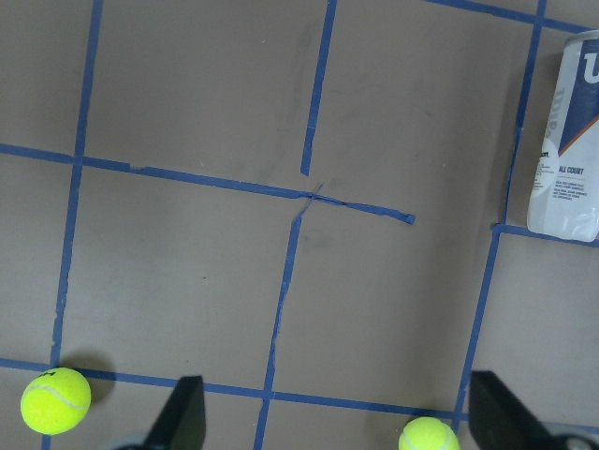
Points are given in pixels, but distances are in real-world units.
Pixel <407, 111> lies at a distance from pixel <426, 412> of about 36.2 cm.
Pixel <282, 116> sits 47.9 cm from the camera.
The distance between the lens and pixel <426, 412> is 53.2 cm.
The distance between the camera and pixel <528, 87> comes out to 50.0 cm.
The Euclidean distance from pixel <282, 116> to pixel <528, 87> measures 28.6 cm.
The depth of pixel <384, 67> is 48.2 cm.
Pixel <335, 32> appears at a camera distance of 47.4 cm.
